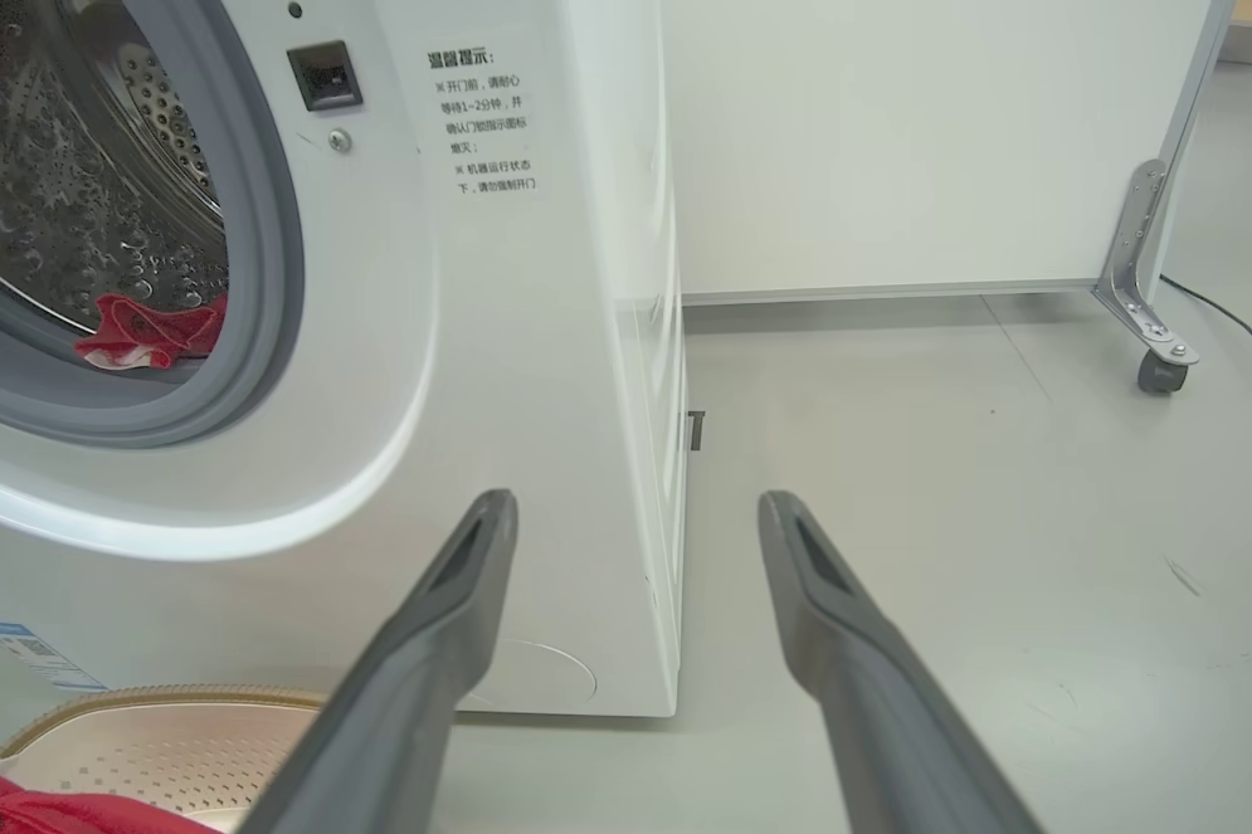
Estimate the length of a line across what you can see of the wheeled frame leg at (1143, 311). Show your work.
Physical span ~ 23.6 cm
Opposite edges: (1126, 202), (1156, 392)
Span in the image = sqrt((1156 - 1126)**2 + (392 - 202)**2) = 192 px
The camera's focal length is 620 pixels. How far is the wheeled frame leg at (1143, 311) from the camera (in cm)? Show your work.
Depth = focal length * physical span / span in the image = 620 * 23.6 / 192 = 76.2 cm
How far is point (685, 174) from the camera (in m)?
0.776
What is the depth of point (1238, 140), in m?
1.323
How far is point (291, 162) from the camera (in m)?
0.233
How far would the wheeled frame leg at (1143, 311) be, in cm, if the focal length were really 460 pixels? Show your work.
Depth = focal length * physical span / span in the image = 460 * 23.6 / 192 = 56.5 cm
